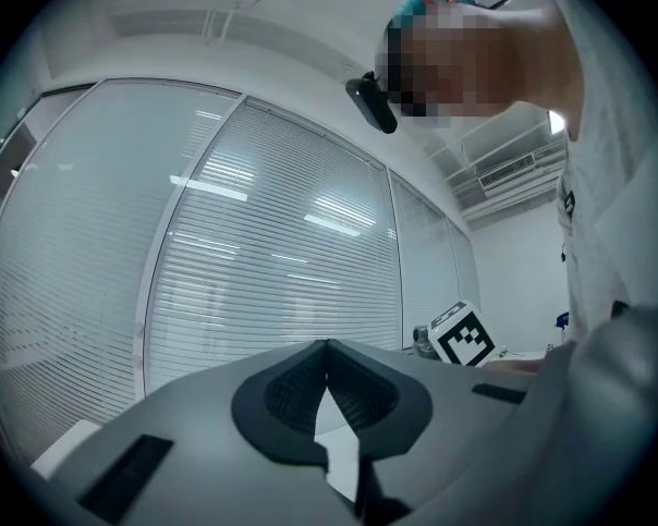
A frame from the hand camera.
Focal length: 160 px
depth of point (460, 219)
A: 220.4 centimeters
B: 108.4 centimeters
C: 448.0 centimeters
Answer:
A
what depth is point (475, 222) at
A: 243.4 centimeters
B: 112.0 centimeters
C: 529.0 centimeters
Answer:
A
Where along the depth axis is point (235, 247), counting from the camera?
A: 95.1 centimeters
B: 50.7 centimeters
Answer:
B
